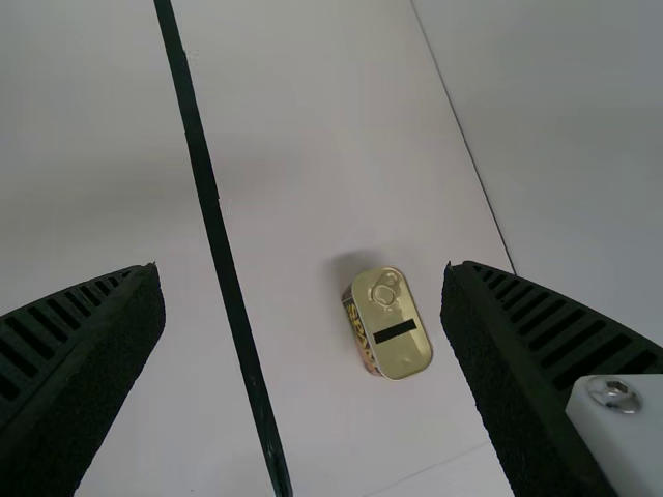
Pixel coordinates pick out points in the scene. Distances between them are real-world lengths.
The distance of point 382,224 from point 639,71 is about 25 cm.
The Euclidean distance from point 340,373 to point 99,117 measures 35 cm.
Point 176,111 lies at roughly 43 cm from the camera.
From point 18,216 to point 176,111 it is 18 cm.
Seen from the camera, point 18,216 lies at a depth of 37 cm.
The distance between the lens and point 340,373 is 39 cm.
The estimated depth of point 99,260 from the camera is 38 cm.
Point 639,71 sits 30 cm from the camera.
